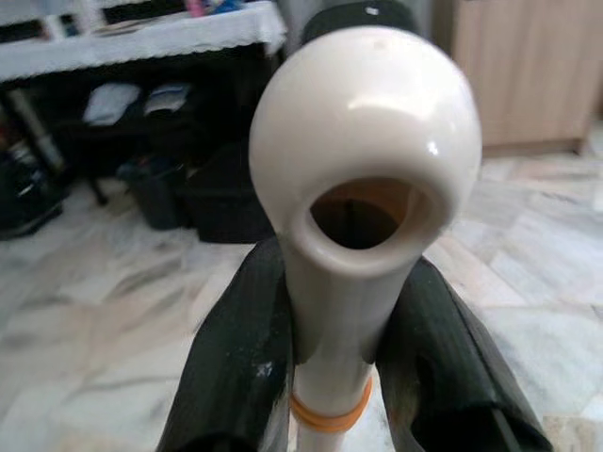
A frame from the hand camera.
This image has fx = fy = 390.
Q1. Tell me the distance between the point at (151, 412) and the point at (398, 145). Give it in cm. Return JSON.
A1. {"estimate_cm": 104.8}

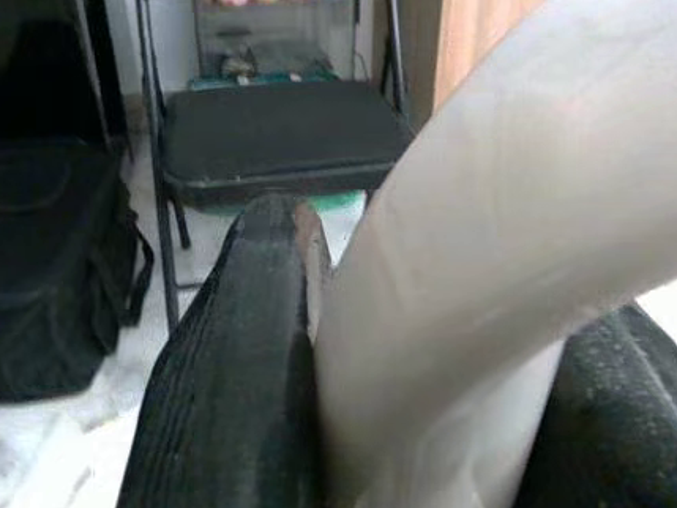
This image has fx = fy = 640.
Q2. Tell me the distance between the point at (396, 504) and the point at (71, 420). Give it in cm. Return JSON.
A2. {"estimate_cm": 104.1}

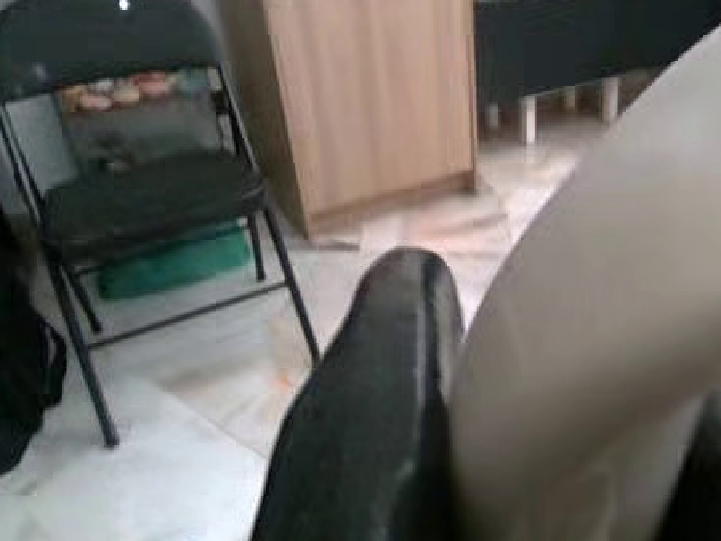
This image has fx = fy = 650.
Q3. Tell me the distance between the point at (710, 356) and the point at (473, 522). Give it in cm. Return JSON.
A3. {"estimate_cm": 2.9}

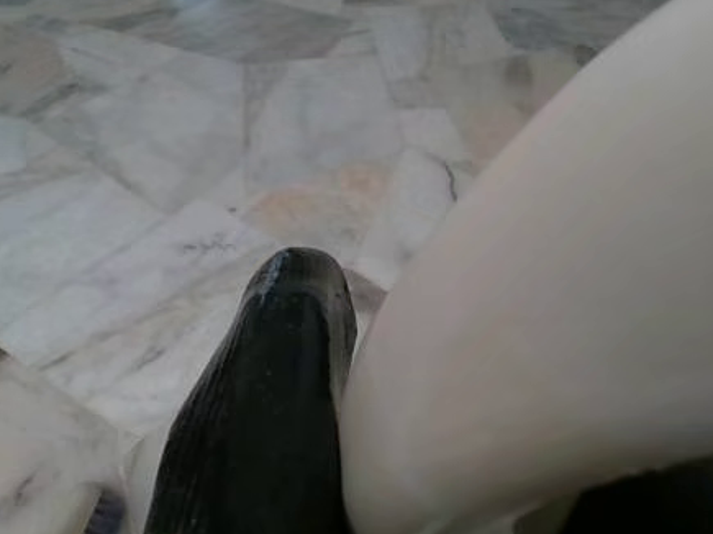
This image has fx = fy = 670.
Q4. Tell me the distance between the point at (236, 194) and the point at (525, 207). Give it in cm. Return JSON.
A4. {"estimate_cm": 110.4}

